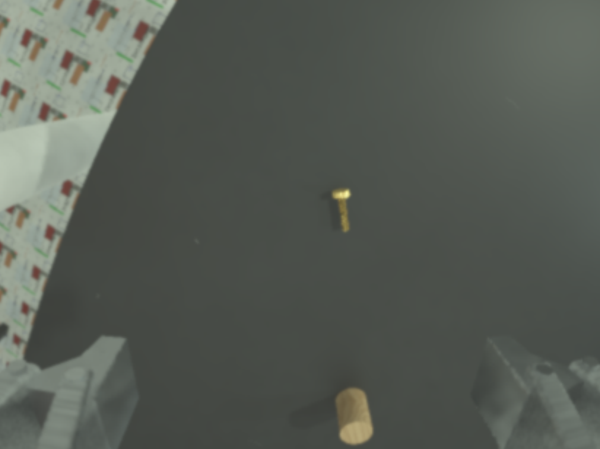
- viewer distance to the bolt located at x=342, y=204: 11.9 in.
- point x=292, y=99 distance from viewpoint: 11.2 in.
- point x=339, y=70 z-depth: 11.0 in.
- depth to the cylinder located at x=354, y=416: 12.9 in.
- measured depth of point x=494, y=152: 11.8 in.
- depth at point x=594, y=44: 10.7 in.
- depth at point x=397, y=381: 14.2 in.
